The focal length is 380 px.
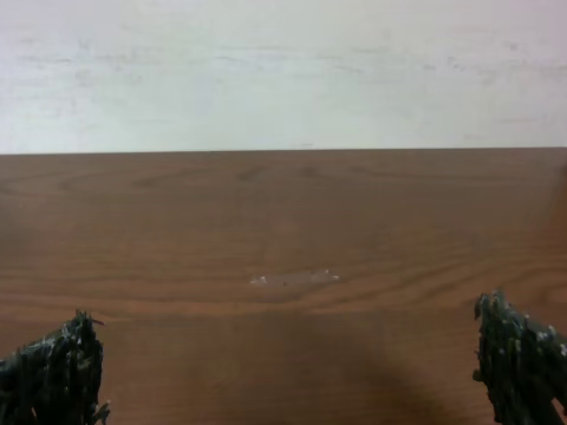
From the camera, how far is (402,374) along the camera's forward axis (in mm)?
277

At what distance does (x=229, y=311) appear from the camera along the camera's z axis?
0.325 metres

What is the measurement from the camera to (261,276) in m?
0.363

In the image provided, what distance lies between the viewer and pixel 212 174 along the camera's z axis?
545 mm

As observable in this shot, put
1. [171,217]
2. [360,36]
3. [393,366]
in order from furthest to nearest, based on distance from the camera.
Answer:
[360,36] → [171,217] → [393,366]

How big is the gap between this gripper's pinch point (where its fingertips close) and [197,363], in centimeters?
21.1

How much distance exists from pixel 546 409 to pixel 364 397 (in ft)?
0.708

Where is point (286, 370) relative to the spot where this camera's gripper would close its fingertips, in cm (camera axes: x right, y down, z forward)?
(0.3, 8.0, 18.3)

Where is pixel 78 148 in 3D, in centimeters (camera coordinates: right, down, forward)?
(-31.9, -10.1, 59.1)

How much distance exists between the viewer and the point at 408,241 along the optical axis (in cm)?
41.8

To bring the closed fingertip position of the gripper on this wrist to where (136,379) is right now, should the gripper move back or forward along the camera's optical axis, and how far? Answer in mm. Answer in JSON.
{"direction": "forward", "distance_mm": 173}

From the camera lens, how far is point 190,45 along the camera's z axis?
0.530m

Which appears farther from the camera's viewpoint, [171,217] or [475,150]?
[475,150]

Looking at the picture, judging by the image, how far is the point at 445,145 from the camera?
2.117 ft

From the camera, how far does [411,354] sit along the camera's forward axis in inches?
11.50

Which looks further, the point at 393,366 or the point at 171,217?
the point at 171,217

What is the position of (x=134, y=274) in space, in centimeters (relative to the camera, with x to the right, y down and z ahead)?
(-14.2, 5.9, 36.2)

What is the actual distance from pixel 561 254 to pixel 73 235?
0.522 meters

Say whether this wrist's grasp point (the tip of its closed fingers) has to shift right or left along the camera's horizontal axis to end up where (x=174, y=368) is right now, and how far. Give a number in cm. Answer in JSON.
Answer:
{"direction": "left", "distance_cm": 7.8}

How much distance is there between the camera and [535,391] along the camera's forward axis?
0.229 ft

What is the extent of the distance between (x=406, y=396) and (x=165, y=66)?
1.649 feet

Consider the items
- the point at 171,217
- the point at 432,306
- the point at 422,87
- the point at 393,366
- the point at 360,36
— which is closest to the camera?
the point at 393,366

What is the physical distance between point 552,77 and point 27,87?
0.792 m

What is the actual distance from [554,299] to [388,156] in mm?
324

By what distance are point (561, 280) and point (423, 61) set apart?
14.11 inches

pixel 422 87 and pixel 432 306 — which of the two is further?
pixel 422 87

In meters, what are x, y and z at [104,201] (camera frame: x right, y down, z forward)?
(-0.223, -0.014, 0.474)
